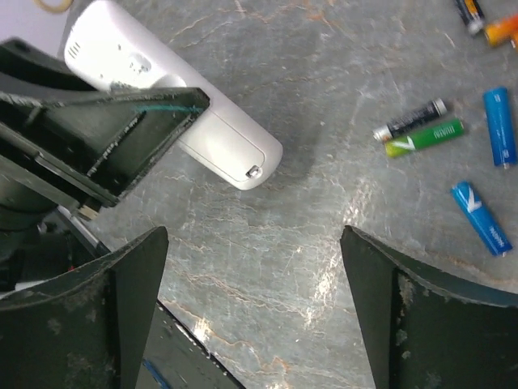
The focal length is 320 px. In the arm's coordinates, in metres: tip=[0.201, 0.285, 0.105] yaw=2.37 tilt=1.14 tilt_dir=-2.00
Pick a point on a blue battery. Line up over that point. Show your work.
Blue battery: at (464, 194)
Spot straight below the gripper: (331, 236)
Error right in the picture ≈ 0.084 m
Error up in the picture ≈ 0.020 m
Picture right, in the arm's axes = (cos(yaw), sin(yaw)) = (cos(2.37), sin(2.37)) = (-0.717, 0.697)
Picture up, in the arm's axes = (-sin(yaw), cos(yaw)) = (-0.697, -0.717)
Move = error right × picture right + error up × picture up = 0.084 × (-0.717, 0.697) + 0.020 × (-0.697, -0.717) = (-0.074, 0.044) m
Goal = tip + move = (0.201, 0.285) + (-0.074, 0.044) = (0.127, 0.329) m
Distance to move = √((-0.074)² + 0.044²) = 0.086 m
Already lined up (within 0.02 m)? 0.086 ≥ 0.02, so no
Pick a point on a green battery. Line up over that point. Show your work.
Green battery: at (425, 138)
Spot straight below the gripper: (331, 236)
Error right in the picture ≈ 0.067 m
Error up in the picture ≈ 0.056 m
Picture right, in the arm's axes = (cos(yaw), sin(yaw)) = (cos(2.37), sin(2.37)) = (-0.717, 0.697)
Picture up, in the arm's axes = (-sin(yaw), cos(yaw)) = (-0.697, -0.717)
Move = error right × picture right + error up × picture up = 0.067 × (-0.717, 0.697) + 0.056 × (-0.697, -0.717) = (-0.087, 0.007) m
Goal = tip + move = (0.201, 0.285) + (-0.087, 0.007) = (0.114, 0.292) m
Distance to move = √((-0.087)² + 0.007²) = 0.087 m
Already lined up (within 0.02 m)? 0.087 ≥ 0.02, so no
